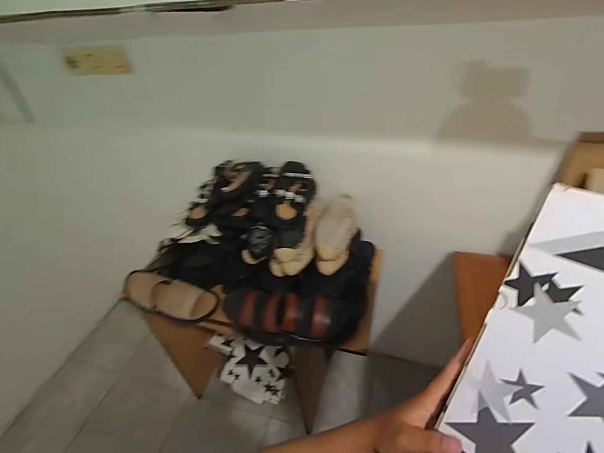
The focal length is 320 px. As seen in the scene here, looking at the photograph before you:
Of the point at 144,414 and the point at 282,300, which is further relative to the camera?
the point at 144,414

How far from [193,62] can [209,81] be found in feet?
0.233

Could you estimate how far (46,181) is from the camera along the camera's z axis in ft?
1.891

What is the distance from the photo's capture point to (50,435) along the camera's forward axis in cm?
124.2

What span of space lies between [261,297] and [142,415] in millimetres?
893

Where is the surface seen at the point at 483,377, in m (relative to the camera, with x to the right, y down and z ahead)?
(0.170, 0.141, 0.300)

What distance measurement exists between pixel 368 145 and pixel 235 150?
56.2 centimetres

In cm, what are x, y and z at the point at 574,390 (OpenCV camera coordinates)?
(23.1, 13.9, 27.2)

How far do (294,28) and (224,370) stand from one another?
1303 mm

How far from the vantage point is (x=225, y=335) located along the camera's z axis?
1.341 metres

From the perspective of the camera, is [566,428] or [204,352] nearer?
[566,428]

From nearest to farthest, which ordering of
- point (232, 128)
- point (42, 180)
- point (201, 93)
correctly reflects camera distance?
point (42, 180) < point (201, 93) < point (232, 128)

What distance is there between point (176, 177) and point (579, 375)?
1.054 m

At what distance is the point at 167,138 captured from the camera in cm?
99.0

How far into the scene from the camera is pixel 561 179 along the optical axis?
31.03 inches

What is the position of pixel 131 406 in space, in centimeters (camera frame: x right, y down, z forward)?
(-73.0, 76.8, 136.7)

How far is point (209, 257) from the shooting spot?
991 millimetres

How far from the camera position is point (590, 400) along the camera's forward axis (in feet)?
0.869

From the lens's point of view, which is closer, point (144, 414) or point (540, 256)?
point (540, 256)

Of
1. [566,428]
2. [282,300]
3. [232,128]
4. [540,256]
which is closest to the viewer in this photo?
[566,428]

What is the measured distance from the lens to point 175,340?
118.8 cm

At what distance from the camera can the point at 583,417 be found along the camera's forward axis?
0.263 metres

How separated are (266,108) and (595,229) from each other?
3.656 feet
